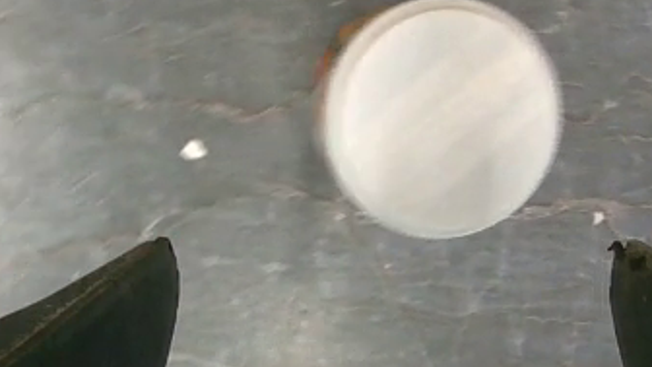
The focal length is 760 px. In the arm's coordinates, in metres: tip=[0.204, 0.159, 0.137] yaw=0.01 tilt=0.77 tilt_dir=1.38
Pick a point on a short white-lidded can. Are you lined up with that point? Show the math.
Short white-lidded can: at (437, 94)
Spot straight below the gripper: (326, 179)
Offset right in the picture ≈ 0.022 m
Offset up in the picture ≈ 0.033 m
Picture right, in the arm's axes = (cos(yaw), sin(yaw)) = (cos(0.01), sin(0.01)) = (1.000, 0.010)
Picture up, in the arm's axes = (-sin(yaw), cos(yaw)) = (-0.010, 1.000)
Move = offset right · picture right + offset up · picture up = 0.022 · (1.000, 0.010) + 0.033 · (-0.010, 1.000) = (0.022, 0.033) m
Goal = tip + move = (0.204, 0.159) + (0.022, 0.033) = (0.226, 0.192) m
Length of the move = √(0.022² + 0.033²) = 0.040 m
Lined up (within 0.02 m)? 0.040 ≥ 0.02, so no
